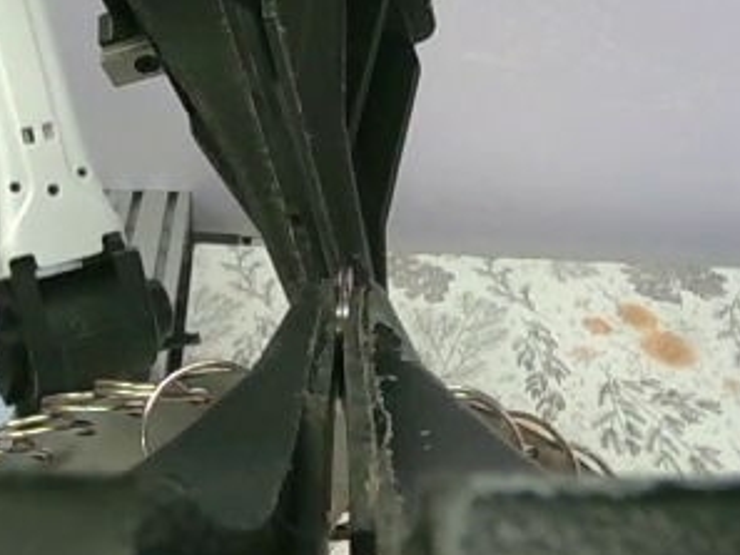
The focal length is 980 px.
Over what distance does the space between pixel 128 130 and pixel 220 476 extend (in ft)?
2.494

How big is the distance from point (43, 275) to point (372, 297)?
0.380 meters

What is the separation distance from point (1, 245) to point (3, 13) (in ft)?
0.380

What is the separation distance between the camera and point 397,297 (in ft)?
2.471

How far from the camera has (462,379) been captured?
0.685m

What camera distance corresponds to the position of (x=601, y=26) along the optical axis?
773mm

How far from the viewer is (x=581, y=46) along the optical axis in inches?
30.72

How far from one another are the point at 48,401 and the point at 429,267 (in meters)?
0.367

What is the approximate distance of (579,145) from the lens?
83.6 centimetres

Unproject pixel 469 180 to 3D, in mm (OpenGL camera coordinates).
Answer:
(86, 85, -848)

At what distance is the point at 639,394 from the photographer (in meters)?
0.694

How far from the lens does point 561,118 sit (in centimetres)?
81.8

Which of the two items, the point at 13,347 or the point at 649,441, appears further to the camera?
the point at 649,441

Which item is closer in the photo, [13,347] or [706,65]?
[13,347]

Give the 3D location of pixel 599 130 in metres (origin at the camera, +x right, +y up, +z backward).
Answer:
(0.195, 0.126, -0.829)

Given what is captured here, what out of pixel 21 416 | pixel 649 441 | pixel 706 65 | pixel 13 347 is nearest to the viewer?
pixel 13 347

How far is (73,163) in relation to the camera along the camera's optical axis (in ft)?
1.613

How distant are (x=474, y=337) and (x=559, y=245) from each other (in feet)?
0.682

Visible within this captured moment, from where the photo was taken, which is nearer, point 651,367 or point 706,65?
point 651,367

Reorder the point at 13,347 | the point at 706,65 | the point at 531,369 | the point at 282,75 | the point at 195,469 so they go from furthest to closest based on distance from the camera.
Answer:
the point at 706,65 → the point at 531,369 → the point at 13,347 → the point at 282,75 → the point at 195,469

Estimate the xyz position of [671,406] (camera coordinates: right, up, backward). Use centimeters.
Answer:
(20.7, -8.8, -68.6)

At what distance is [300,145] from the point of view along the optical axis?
0.556ft

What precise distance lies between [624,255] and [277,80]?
78.0 cm
